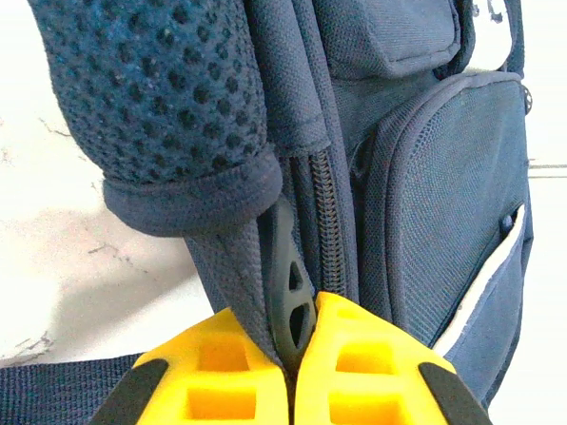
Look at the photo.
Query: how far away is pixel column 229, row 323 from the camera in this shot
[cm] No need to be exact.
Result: 8
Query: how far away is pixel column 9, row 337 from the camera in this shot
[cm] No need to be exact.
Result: 11
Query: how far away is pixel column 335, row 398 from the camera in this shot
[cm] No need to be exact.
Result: 6
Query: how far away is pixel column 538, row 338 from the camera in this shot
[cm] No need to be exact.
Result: 58
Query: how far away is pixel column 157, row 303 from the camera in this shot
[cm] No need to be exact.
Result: 15
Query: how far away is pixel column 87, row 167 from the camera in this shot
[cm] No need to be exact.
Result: 13
